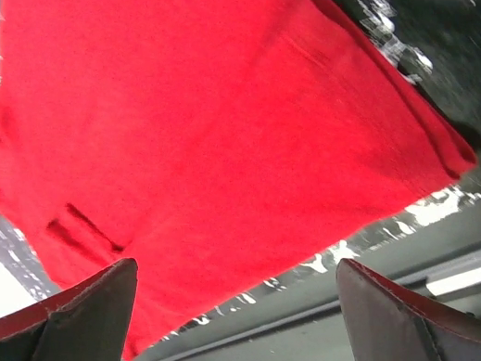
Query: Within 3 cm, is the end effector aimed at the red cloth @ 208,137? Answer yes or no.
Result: no
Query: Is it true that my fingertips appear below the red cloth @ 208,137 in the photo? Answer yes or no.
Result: yes
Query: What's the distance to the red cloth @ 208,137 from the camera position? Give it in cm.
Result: 29.2 cm
